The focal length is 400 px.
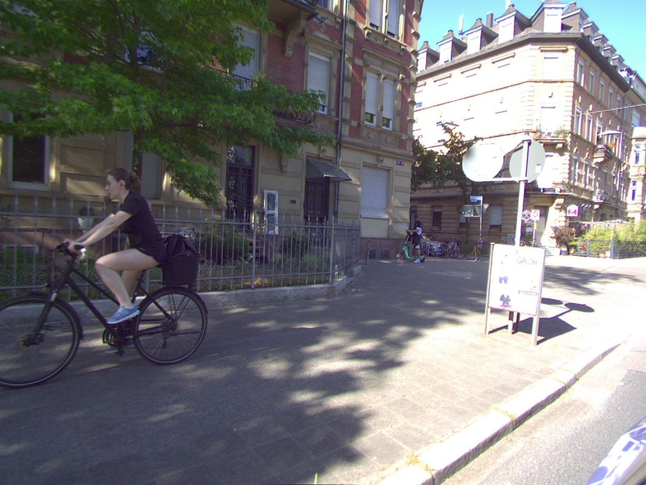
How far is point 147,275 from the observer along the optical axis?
368cm

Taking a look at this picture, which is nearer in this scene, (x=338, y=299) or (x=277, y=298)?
(x=277, y=298)

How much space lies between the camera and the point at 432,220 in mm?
37161

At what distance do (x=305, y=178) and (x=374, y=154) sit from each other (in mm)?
3418

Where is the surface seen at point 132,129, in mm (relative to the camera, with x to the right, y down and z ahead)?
(-2517, -1437, 5221)

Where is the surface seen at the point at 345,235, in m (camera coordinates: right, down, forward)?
(0.49, -0.14, 8.71)

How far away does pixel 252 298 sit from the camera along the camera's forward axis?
20.7ft

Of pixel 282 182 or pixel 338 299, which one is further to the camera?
pixel 282 182

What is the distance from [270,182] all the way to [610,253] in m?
26.7

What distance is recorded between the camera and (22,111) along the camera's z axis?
4.96 m

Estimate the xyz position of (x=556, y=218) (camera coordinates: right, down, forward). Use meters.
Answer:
(17.40, -1.68, 30.34)

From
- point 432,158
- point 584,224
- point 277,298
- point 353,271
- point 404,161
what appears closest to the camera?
point 277,298

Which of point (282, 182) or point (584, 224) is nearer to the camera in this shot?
point (282, 182)

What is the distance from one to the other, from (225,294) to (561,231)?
29.8 meters

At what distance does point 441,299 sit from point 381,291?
1.21m

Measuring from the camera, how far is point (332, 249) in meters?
7.34

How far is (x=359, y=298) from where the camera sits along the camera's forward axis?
730 centimetres

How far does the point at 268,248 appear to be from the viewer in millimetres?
13090

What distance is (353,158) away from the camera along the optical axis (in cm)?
1524

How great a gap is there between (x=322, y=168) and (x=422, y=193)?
85.6ft

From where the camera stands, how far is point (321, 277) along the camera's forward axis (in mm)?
8317

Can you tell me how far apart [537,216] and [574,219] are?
6.65 metres

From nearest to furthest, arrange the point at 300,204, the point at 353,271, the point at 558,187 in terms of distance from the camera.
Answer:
the point at 353,271 < the point at 300,204 < the point at 558,187
